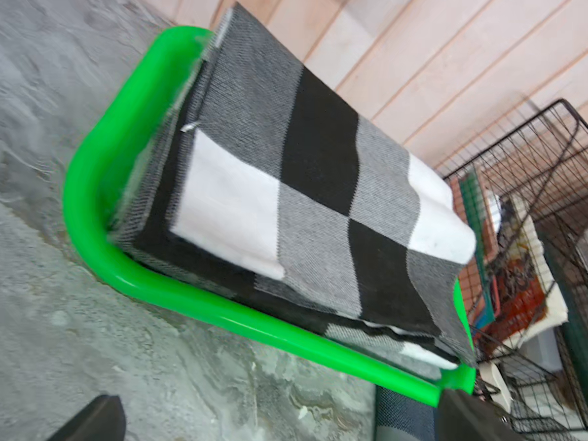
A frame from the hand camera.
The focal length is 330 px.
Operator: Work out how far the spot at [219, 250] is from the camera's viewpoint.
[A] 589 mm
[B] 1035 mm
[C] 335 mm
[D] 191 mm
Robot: [D] 191 mm
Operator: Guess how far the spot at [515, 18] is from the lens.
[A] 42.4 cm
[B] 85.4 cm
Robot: [A] 42.4 cm
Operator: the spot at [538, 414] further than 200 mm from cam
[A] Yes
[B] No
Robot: [A] Yes
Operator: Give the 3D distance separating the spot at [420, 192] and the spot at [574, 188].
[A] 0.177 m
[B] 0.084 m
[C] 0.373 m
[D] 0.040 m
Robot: [C] 0.373 m
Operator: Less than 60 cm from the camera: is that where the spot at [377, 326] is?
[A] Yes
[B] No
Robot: [A] Yes
